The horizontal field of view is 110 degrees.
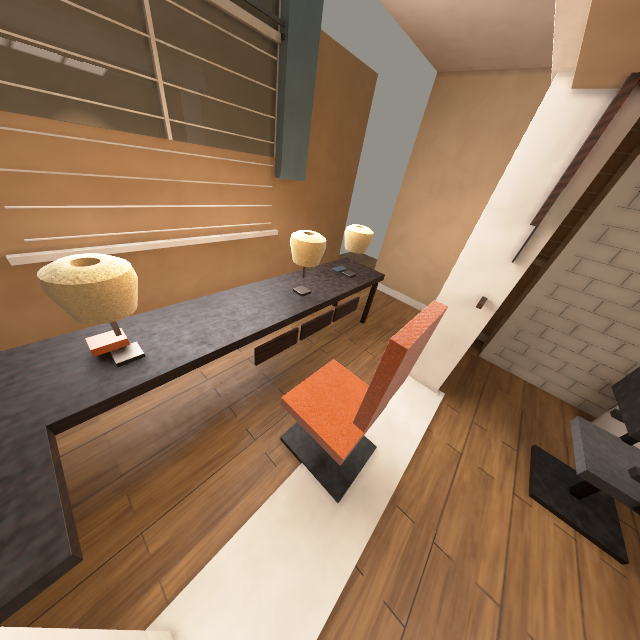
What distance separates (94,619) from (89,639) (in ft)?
3.167

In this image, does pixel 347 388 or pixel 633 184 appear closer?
pixel 347 388

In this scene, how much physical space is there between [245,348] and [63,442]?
1.468 m

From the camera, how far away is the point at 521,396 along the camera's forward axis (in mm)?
2647

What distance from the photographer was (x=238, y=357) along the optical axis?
2438mm

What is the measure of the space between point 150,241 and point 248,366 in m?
1.566

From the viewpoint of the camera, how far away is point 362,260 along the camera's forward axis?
563.5 cm

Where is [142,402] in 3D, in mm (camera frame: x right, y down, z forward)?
(-1485, 690, 1877)

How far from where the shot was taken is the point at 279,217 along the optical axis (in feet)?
10.565

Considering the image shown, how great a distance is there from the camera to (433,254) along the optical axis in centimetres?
355.0

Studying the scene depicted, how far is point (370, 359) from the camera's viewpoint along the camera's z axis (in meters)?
2.747

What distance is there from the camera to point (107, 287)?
950mm

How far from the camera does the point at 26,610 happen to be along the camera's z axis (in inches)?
40.38

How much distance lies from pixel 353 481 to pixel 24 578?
1.532 m

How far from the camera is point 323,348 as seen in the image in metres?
2.772

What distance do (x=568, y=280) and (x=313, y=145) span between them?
3394 mm

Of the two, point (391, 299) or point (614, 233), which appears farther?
point (391, 299)

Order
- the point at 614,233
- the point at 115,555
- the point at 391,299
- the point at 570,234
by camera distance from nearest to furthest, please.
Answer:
the point at 115,555, the point at 614,233, the point at 570,234, the point at 391,299

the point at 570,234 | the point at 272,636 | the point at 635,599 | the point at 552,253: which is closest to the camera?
the point at 272,636

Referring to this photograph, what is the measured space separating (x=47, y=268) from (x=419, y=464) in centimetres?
253.3

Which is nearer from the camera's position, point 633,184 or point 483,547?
point 483,547

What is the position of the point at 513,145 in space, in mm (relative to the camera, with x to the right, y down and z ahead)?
(2240, -2020, 2597)

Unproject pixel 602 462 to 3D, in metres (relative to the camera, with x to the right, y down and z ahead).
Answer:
(1.905, 0.961, 1.513)
